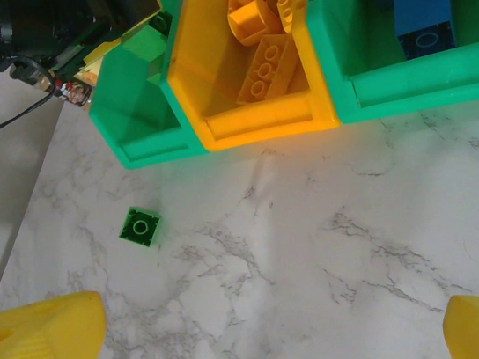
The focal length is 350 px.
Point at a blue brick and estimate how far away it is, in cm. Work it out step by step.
Position in the image: (424, 28)
Edges: (396, 19), (451, 13)
Size in pixels = √((451 - 396)² + (19 - 13)²) = 55 px
True size ≈ 3.1 cm
Depth = focal length · true size / size in pixels = 350 · 3.1 / 55 = 19.7 cm
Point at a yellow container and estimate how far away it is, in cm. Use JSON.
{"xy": [211, 63], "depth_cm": 28.9}
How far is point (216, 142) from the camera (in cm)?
27.9
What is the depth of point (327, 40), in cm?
19.3
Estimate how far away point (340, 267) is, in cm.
22.8
